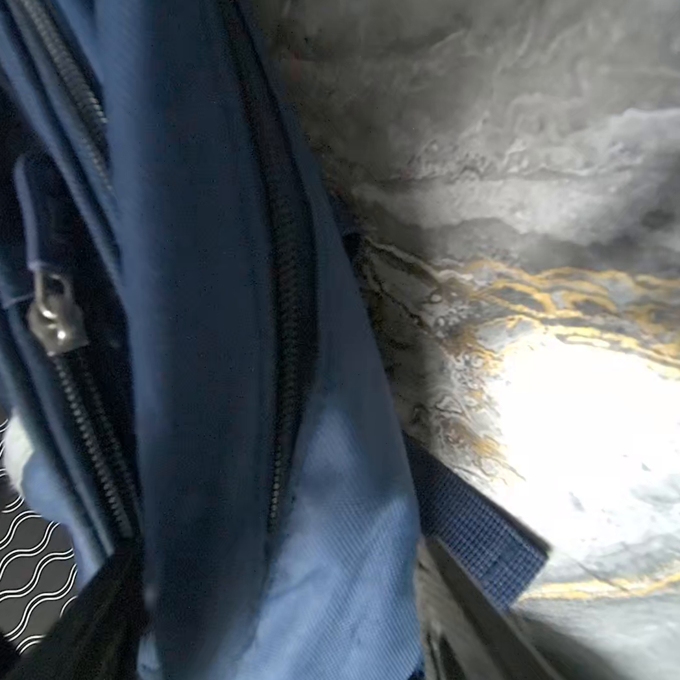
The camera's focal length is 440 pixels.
Does reaching the backpack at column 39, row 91 mean moving the hand left or right?
The answer is left.
Report the distance the backpack lies ahead of the fingertips along the gripper's heading. Roughly is fine.
That'd be 3 centimeters.
